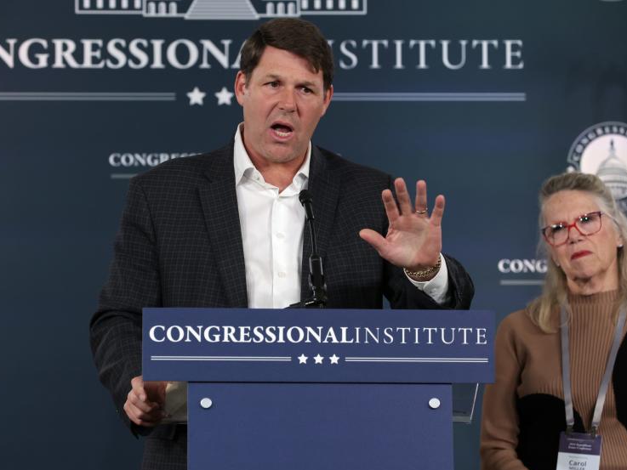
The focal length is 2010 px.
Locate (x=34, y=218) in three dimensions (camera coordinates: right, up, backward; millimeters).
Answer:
(-1190, 69, -8575)

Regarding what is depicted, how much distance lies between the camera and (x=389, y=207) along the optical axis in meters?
4.30

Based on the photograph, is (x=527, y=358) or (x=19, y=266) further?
(x=19, y=266)

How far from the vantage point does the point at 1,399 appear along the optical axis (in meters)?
8.46

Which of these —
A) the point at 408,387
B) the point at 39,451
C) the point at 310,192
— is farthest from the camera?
the point at 39,451

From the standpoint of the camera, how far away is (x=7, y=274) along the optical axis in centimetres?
854

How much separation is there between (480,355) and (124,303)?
4.63 ft

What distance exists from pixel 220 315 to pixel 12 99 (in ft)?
17.3

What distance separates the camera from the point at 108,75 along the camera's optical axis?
8725mm

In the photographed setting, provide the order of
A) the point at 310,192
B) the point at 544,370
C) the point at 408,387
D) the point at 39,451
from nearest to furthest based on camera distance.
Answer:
1. the point at 408,387
2. the point at 310,192
3. the point at 544,370
4. the point at 39,451

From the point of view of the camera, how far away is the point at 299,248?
5023 millimetres

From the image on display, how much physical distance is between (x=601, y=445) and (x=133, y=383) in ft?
8.01

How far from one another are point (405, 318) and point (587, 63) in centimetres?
541

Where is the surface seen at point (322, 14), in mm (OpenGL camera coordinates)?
(37, 967, -8825)

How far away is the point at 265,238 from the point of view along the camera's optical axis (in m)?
5.06

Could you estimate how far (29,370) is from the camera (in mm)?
8517

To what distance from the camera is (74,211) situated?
8.61 meters

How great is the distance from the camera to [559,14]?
8853 millimetres

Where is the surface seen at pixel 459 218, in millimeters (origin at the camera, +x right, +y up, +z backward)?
(636, 74, -8733)

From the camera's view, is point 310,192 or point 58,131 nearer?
point 310,192

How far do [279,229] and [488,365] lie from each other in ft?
4.98

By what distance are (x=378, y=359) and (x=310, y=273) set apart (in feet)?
2.03

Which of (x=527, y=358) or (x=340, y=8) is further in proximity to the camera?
(x=340, y=8)
